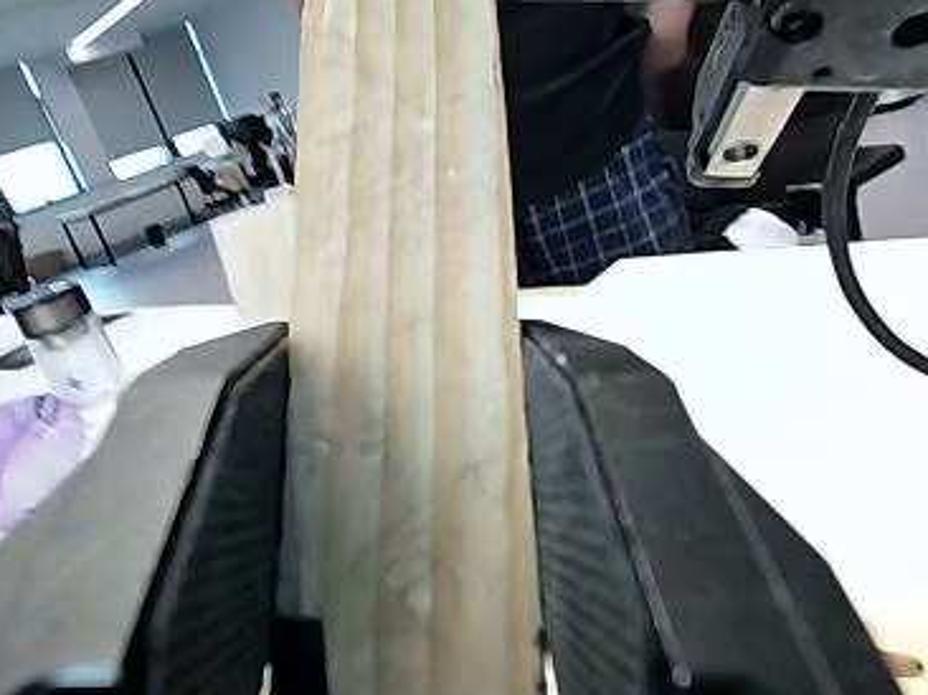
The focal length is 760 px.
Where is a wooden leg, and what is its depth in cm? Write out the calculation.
Position in the image: (406, 338)
Edges: (292, 300), (512, 285)
Apparent size = sqrt((512 - 292)^2 + (300 - 285)^2) = 221 px
Real size: about 2.7 cm
Depth = focal length * real size / apparent size = 760 * 2.7 / 221 = 9.3 cm
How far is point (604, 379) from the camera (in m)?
0.072
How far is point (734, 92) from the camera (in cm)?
14.2
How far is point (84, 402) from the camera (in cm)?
68.9
